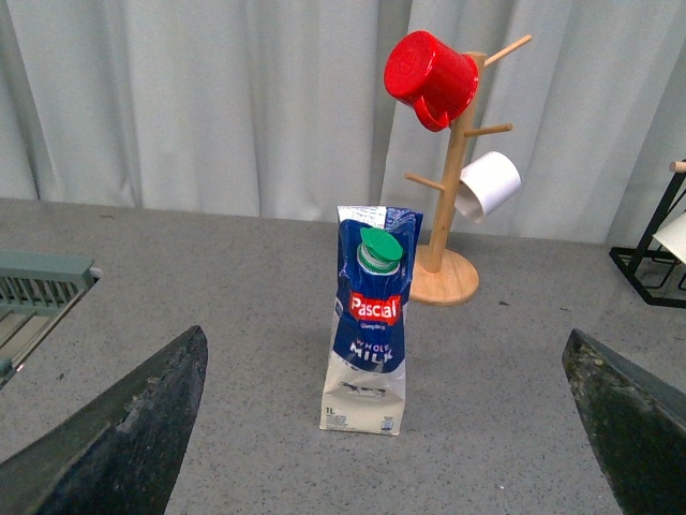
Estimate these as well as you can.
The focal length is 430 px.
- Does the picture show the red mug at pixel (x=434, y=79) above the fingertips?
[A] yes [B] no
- A
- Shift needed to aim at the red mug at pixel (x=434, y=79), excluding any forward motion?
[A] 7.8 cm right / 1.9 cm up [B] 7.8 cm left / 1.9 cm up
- A
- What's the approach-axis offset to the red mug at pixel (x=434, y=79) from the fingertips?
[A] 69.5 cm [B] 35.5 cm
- B
